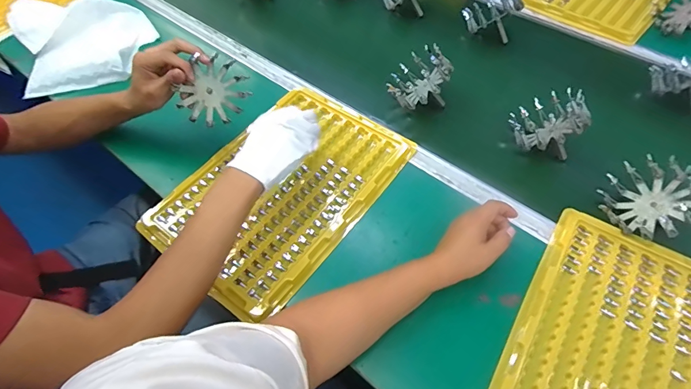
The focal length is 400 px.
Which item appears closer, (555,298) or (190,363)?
(190,363)

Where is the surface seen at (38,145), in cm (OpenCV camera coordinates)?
(-52.6, -8.3, 67.9)

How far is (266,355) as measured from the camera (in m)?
0.297

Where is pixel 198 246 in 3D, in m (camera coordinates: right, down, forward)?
(-0.166, 0.059, 0.451)

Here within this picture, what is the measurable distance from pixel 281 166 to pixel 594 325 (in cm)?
43.2

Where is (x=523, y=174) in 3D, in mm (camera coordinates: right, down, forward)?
(298, -33, 666)

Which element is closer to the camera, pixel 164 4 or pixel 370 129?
pixel 370 129

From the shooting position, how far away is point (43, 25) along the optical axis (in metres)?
0.847

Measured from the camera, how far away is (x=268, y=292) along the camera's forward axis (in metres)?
0.517

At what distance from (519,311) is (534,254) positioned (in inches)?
3.54

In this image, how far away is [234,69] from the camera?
2.035 feet

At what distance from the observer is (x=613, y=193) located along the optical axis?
0.588 meters

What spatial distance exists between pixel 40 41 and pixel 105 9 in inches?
6.27

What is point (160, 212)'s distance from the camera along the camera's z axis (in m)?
0.590

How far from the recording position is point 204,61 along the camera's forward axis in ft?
1.871

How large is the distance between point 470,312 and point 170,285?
363 mm

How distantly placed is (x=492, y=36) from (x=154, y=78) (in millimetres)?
650

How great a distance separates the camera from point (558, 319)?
1.610 feet

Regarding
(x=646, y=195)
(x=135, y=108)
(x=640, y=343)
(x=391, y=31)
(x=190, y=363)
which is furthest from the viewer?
(x=391, y=31)

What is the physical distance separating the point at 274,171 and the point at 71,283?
1.358ft

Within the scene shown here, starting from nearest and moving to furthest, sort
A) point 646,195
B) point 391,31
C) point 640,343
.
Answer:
point 640,343
point 646,195
point 391,31

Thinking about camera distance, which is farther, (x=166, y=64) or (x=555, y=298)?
(x=166, y=64)

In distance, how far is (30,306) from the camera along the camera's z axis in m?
0.375
